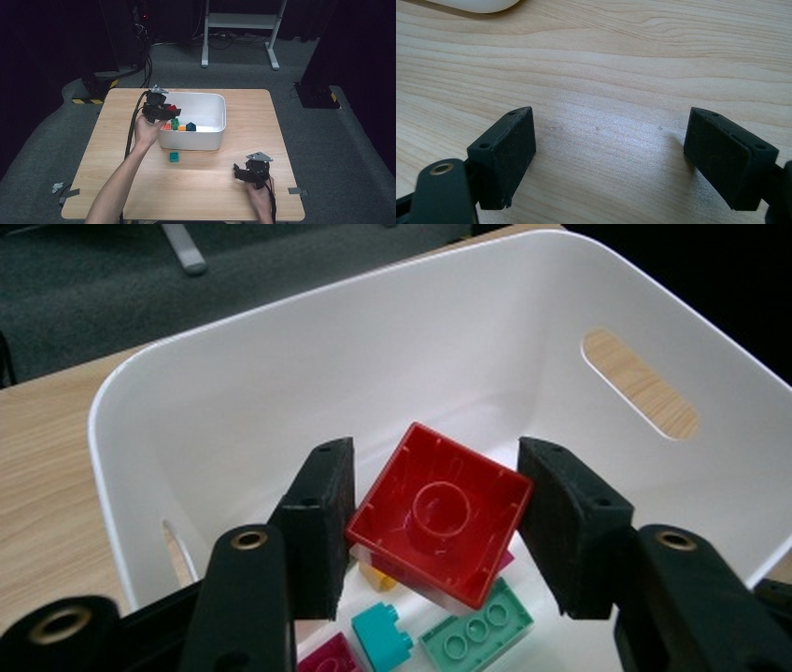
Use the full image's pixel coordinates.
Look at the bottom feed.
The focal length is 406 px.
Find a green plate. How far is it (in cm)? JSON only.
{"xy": [478, 631], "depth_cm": 23.5}
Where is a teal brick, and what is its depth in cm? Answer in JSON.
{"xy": [379, 635], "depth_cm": 21.2}
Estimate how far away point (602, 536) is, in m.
0.072
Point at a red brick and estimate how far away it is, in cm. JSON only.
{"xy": [440, 524], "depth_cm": 10.0}
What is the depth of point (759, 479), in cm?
19.0
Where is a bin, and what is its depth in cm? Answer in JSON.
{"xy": [281, 327], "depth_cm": 17.9}
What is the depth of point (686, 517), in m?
0.226
